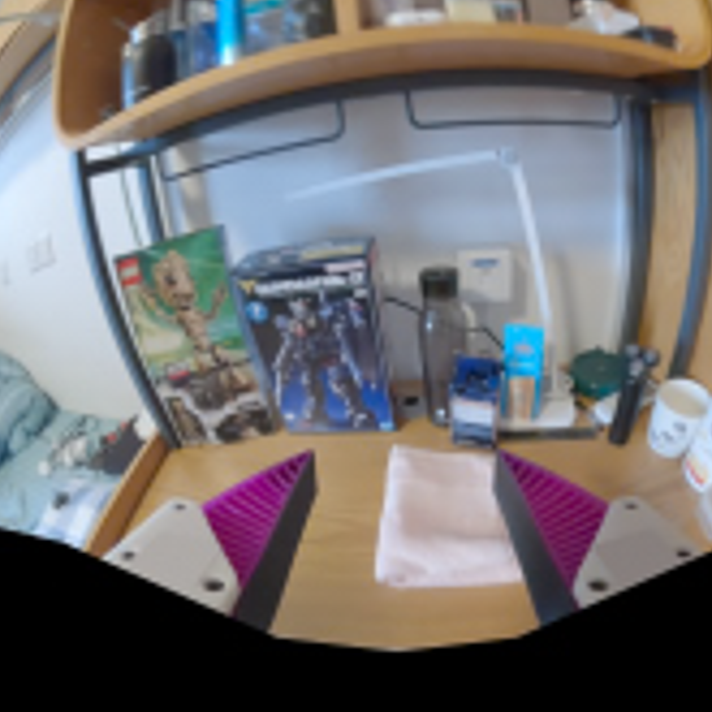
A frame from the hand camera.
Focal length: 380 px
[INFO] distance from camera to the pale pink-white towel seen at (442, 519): 16 inches
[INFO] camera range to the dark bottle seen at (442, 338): 21 inches
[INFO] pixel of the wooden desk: (368, 589)
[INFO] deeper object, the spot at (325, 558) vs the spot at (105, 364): The spot at (105, 364)
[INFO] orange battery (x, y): Orange battery not visible
